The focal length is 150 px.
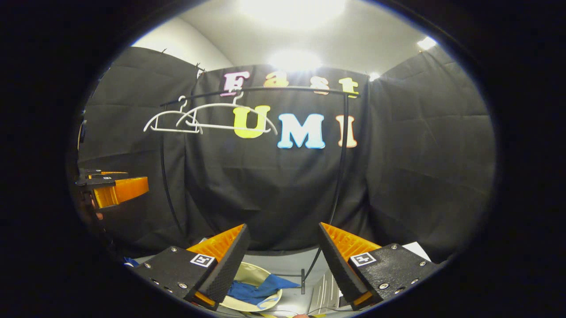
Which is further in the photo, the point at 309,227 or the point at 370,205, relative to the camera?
the point at 309,227

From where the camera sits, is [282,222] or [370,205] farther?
[282,222]

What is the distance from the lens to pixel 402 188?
638mm

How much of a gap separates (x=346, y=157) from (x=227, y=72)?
4.633ft

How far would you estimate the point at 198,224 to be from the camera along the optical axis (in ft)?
3.547

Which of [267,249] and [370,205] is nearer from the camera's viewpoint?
[370,205]

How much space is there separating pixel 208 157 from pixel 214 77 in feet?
2.964

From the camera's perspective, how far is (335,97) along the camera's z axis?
101.7 cm

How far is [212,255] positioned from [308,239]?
1268mm

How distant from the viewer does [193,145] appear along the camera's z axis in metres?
1.056

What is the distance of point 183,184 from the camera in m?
1.027

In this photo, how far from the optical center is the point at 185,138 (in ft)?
3.404

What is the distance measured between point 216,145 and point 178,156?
0.384 metres

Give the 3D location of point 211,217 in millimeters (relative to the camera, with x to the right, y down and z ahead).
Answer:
(-663, 566, 1079)

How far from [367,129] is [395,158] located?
0.408m

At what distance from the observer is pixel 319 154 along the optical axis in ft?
3.386

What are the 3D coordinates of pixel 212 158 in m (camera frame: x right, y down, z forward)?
(-0.588, -0.038, 1.062)

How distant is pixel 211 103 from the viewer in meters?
1.060

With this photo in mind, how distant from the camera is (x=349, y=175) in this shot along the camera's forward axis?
1061mm

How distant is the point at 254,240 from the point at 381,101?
1.752 m

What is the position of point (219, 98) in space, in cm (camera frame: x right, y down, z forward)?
(-57.4, -65.0, 106.0)
